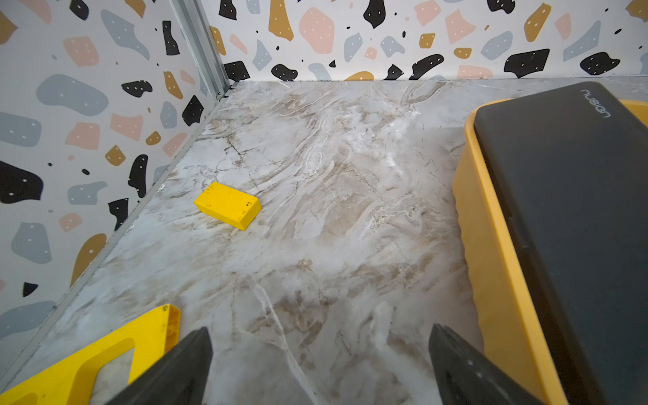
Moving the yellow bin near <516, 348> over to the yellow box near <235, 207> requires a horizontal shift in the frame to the left.
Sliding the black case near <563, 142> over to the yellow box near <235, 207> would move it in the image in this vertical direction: down.
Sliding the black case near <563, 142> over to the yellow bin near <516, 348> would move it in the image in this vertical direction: down.
